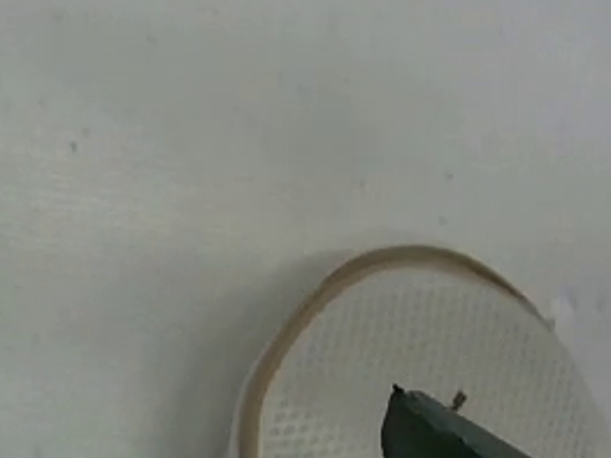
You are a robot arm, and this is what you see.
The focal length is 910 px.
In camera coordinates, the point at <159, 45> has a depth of 12.7 inches.
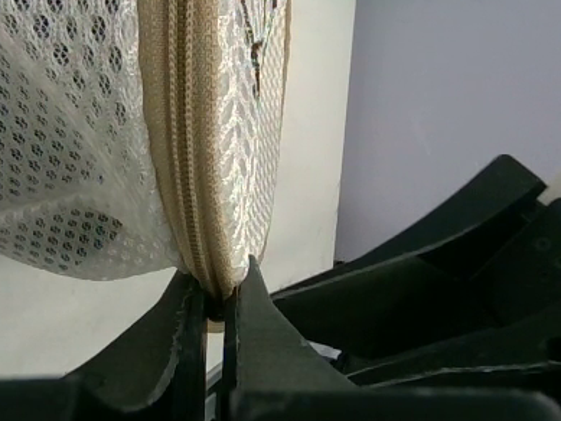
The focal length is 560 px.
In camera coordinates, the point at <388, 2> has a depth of 29.6 inches.
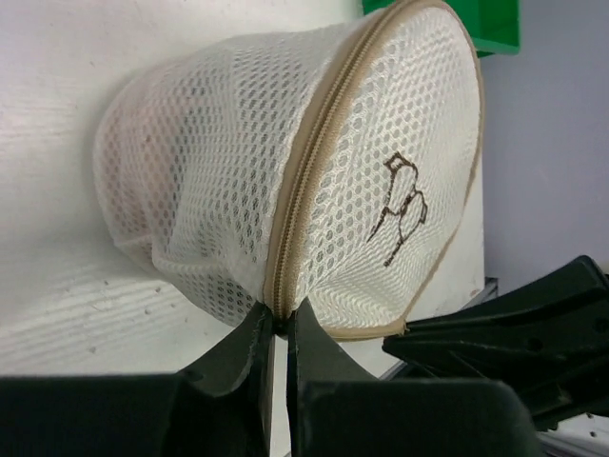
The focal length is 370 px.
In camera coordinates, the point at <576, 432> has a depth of 15.9 inches.
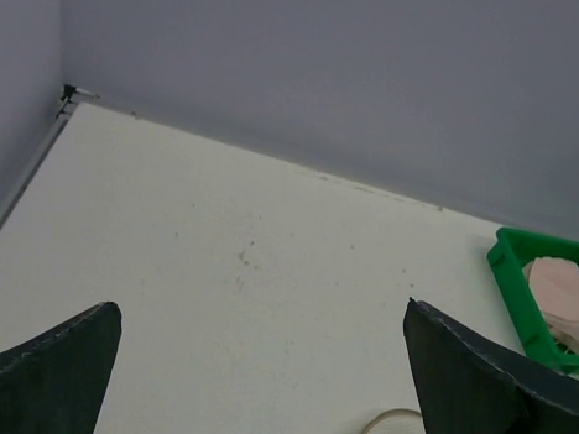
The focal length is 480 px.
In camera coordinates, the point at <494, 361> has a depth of 3.7 inches.
